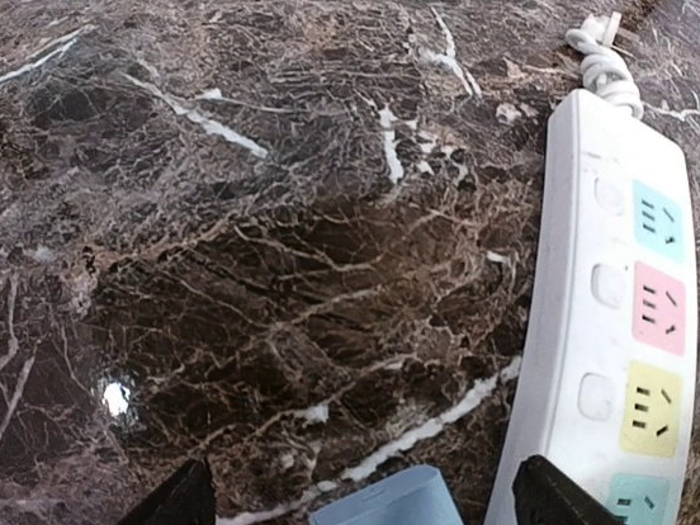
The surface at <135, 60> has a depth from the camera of 178 mm.
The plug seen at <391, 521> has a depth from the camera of 109 mm.
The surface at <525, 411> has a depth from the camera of 140 mm.
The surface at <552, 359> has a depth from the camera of 135 mm.
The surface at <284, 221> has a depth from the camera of 163 mm.
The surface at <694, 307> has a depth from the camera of 149 mm.
